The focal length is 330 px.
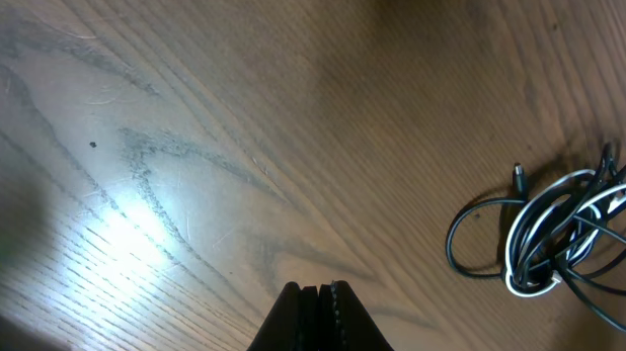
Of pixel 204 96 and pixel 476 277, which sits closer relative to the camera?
pixel 204 96

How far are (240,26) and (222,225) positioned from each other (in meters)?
0.132

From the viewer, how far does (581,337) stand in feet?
1.136

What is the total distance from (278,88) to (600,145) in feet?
0.901

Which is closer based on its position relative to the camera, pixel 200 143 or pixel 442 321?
pixel 200 143

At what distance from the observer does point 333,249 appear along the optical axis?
25.6 centimetres

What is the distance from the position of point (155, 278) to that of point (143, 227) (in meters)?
0.042

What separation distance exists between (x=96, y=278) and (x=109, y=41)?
15.8 centimetres

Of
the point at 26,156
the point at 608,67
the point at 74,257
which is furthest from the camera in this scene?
the point at 608,67

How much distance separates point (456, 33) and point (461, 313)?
9.50 inches

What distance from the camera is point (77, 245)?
0.218m

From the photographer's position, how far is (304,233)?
0.812 ft

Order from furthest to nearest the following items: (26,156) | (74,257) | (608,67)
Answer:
(608,67) → (74,257) → (26,156)

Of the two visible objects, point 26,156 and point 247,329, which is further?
point 247,329

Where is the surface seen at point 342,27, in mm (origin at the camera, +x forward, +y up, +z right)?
(209, 94, 19)

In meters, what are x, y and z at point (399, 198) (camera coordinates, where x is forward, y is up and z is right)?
(0.254, -0.018, 0.067)

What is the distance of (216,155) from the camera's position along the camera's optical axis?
0.218m

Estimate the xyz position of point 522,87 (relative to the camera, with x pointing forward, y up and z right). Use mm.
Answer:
(245, 66, 157)

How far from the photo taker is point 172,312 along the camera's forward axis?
24.6 cm

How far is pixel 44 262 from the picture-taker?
21.7cm

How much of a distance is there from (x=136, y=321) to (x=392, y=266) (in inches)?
7.98

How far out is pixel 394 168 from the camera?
24.6 cm

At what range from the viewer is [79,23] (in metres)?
0.182
